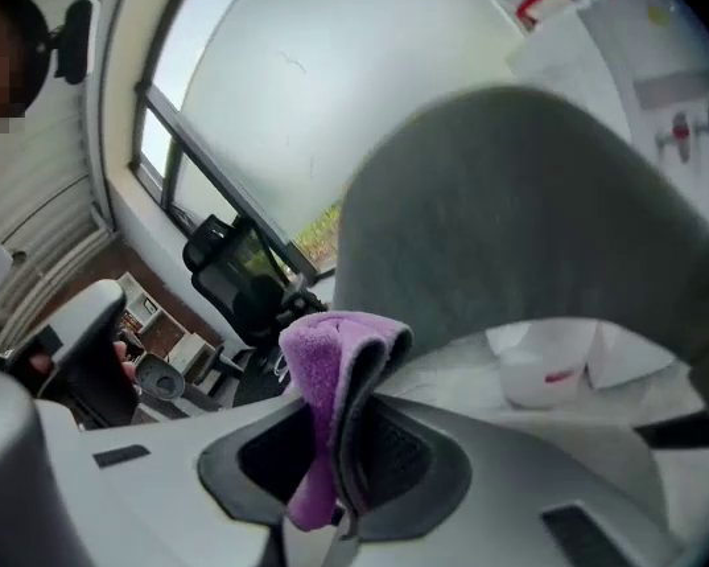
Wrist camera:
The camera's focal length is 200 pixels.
- the spot at x=375, y=118 further from lens than the spot at x=190, y=267
A. No
B. Yes
- A. No
- Find the distance between the spot at x=324, y=156 and the spot at x=460, y=187.
A. 270 cm
B. 158 cm
C. 92 cm
D. 461 cm
- C. 92 cm
- Out of the spot at x=324, y=156 and the spot at x=460, y=187, which one is the farther away?
A. the spot at x=460, y=187
B. the spot at x=324, y=156
- B. the spot at x=324, y=156
- ok so the spot at x=329, y=255 and the spot at x=288, y=196, which one is further away from the camera in this shot
A. the spot at x=288, y=196
B. the spot at x=329, y=255
- B. the spot at x=329, y=255
- What's the z-distance of the spot at x=329, y=157 from the camera?
A. 53 cm
B. 88 cm
C. 32 cm
- B. 88 cm
- What's the distance between the spot at x=190, y=267 and the spot at x=329, y=255?
A. 84 cm
B. 126 cm
- A. 84 cm
